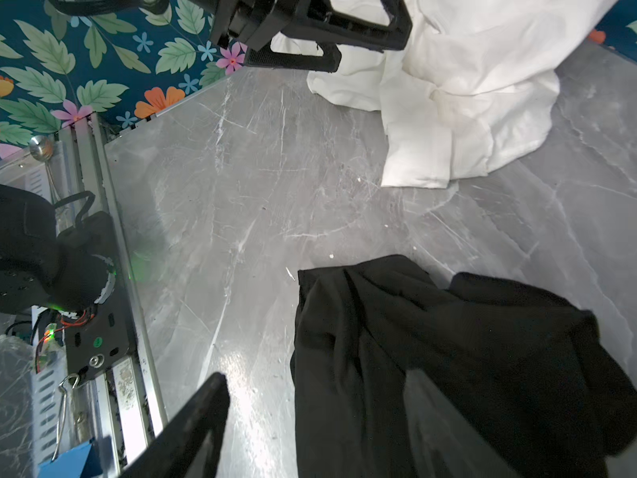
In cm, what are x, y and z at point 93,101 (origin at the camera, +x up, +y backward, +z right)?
(22.8, -45.8, -39.8)

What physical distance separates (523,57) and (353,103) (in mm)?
191

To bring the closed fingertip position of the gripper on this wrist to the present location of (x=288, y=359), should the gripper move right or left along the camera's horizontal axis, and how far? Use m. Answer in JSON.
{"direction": "left", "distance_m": 0.027}

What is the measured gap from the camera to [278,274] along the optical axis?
315mm

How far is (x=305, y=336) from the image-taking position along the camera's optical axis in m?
0.225

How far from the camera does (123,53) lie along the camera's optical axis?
16.88 inches

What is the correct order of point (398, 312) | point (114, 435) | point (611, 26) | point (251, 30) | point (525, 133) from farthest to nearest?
1. point (611, 26)
2. point (525, 133)
3. point (114, 435)
4. point (398, 312)
5. point (251, 30)

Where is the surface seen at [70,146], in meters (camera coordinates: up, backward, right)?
(0.149, -0.446, -0.427)

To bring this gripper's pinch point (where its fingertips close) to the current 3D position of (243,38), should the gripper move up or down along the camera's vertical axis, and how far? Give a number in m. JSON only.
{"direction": "up", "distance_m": 0.144}

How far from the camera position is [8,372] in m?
0.302

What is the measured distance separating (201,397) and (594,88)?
0.533 meters

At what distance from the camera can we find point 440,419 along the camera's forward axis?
0.236ft

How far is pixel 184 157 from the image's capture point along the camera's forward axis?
408 millimetres

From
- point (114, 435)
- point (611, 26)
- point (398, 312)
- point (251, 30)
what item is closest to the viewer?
point (251, 30)

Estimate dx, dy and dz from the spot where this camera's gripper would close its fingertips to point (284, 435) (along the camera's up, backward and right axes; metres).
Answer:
(-0.123, -0.157, -0.029)

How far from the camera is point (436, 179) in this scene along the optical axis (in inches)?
11.81

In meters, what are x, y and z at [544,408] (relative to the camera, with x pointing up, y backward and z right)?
(-0.099, -0.172, 0.140)

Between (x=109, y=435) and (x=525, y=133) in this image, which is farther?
(x=525, y=133)

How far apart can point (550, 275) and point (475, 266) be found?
68 mm

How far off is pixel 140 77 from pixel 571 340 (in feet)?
2.135

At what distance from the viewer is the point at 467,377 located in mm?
186

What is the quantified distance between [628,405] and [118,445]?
16.13 inches

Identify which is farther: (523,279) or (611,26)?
(611,26)

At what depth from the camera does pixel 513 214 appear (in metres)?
0.304

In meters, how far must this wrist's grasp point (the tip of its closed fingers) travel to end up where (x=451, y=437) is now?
0.046

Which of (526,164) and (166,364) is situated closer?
(166,364)

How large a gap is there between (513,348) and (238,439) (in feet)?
0.801
